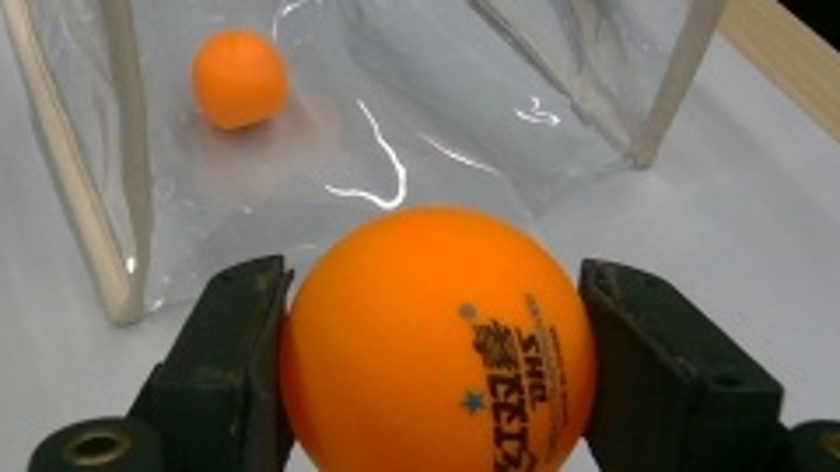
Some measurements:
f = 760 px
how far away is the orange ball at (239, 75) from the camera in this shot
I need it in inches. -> The camera is 11.7in from the orange ball at (239, 75).
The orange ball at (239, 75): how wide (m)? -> Something like 0.037m.
